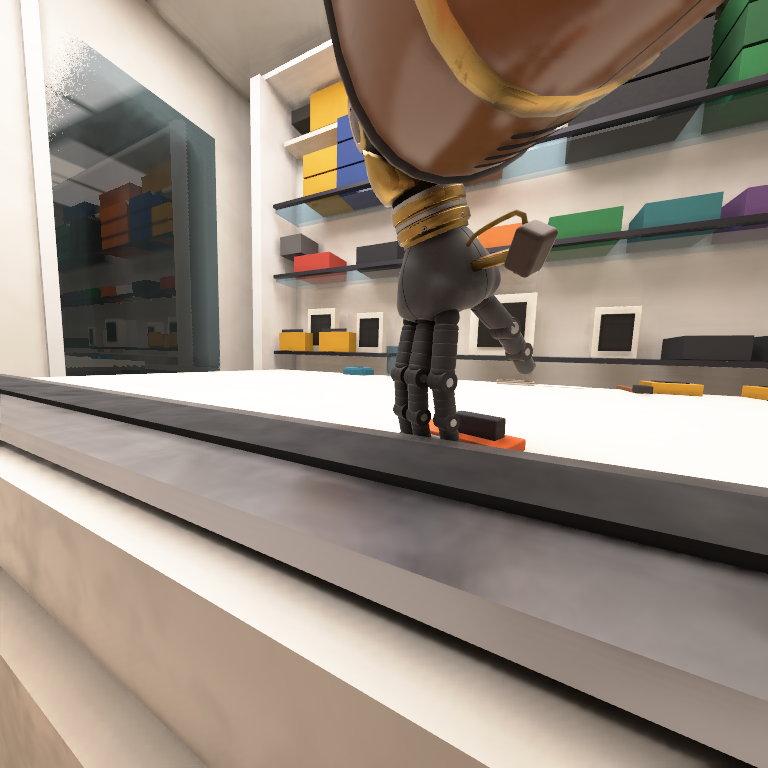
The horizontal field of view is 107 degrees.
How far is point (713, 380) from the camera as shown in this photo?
120.2 centimetres

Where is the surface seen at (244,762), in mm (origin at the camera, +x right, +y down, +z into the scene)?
(-48, 130, 97)

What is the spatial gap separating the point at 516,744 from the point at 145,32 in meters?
2.856

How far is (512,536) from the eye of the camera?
10.7 cm

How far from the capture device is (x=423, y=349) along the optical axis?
0.232 m

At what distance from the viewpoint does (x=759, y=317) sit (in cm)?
113.4

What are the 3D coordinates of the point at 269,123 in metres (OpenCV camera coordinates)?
(-0.727, -1.655, 1.789)

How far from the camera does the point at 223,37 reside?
171.7 cm

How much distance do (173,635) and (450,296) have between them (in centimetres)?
22.9

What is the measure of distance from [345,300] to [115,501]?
1.885 m

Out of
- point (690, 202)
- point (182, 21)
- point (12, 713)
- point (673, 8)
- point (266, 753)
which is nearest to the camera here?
point (673, 8)

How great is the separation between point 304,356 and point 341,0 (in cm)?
209.3

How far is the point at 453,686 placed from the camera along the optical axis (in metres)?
0.075

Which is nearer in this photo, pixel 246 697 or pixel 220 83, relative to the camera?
pixel 246 697

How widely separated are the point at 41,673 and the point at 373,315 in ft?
5.421

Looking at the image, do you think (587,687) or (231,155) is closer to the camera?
(587,687)

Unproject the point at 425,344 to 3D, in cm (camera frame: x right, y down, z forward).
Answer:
(3.4, -3.3, 23.2)

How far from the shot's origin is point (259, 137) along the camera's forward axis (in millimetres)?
1736

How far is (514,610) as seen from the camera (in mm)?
75

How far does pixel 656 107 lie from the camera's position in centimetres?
104.2

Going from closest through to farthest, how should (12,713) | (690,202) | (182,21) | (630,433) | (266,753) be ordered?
(266,753) < (12,713) < (630,433) < (690,202) < (182,21)

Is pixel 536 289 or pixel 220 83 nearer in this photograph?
pixel 536 289

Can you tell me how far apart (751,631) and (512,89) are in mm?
160
